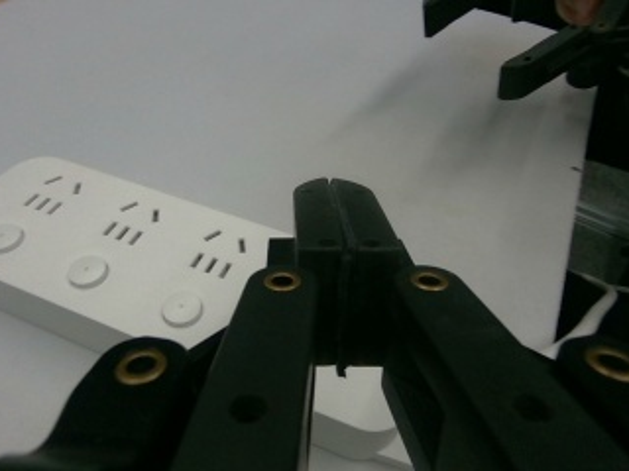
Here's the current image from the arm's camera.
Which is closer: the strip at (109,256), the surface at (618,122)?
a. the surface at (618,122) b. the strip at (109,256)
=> b.
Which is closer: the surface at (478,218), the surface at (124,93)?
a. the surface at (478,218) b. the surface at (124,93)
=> a.
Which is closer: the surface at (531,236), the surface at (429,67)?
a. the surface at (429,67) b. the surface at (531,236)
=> b.
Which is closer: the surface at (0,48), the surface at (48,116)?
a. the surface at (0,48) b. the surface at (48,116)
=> b.
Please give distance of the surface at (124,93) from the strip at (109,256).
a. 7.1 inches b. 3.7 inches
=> a.
